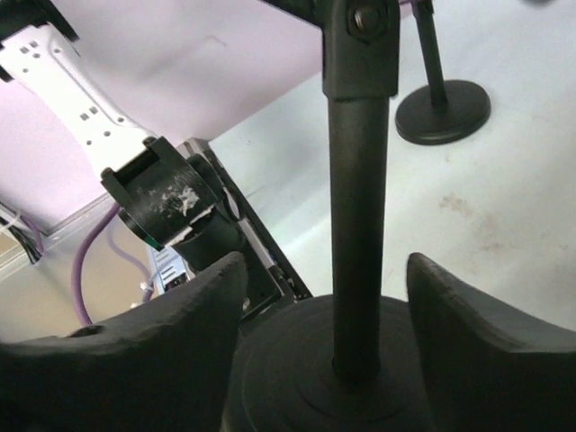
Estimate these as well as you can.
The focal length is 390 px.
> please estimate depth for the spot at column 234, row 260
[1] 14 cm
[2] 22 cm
1
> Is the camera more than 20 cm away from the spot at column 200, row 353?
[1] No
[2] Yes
1
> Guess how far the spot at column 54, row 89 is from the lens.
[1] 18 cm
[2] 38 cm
2
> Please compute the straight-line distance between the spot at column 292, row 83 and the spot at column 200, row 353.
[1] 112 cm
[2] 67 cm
2
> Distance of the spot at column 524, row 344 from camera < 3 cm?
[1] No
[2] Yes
1
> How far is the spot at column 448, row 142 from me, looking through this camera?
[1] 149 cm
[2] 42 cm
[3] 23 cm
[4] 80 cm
2
